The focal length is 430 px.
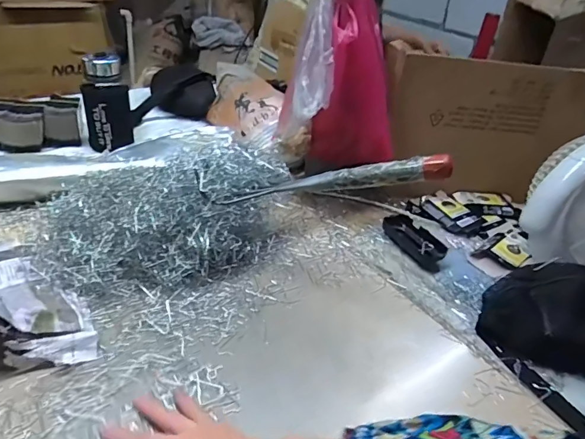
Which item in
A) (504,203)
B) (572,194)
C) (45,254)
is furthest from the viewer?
(504,203)

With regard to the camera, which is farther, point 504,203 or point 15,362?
point 504,203

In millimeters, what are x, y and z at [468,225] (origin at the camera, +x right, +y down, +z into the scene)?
(299, 10, 718)

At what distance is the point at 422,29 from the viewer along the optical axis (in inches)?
74.30

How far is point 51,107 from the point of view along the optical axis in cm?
82.5

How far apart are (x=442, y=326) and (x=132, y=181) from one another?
1.429 ft

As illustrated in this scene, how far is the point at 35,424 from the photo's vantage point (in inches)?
15.44

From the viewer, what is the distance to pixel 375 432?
1.066 ft

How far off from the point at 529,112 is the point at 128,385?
2.434 ft

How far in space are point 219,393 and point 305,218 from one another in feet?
1.155

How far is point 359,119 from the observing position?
2.188ft

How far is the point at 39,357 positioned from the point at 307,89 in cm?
45.4

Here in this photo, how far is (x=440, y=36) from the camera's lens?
1841 millimetres

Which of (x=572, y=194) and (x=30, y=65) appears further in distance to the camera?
(x=30, y=65)

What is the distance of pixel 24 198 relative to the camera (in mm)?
663

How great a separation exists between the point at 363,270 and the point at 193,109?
63.4cm

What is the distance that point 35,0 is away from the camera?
1.948 m

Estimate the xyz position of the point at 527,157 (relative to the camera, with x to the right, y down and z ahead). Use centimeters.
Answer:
(45.5, -12.0, 81.9)

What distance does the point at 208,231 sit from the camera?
545mm

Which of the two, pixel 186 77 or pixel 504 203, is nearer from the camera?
pixel 504 203

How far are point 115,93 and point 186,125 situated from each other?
199 millimetres

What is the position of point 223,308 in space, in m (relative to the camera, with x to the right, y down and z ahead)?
(-0.083, 0.109, 0.527)

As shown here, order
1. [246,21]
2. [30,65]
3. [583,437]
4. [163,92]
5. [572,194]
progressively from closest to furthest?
1. [583,437]
2. [572,194]
3. [163,92]
4. [30,65]
5. [246,21]
